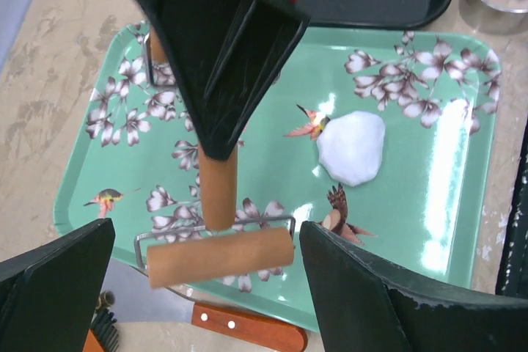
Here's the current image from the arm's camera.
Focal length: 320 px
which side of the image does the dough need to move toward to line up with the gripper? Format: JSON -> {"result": "left"}
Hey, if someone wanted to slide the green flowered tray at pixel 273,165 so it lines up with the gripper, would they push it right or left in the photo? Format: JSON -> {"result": "left"}
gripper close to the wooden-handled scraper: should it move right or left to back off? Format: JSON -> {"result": "left"}
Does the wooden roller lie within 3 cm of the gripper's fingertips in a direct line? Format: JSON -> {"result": false}
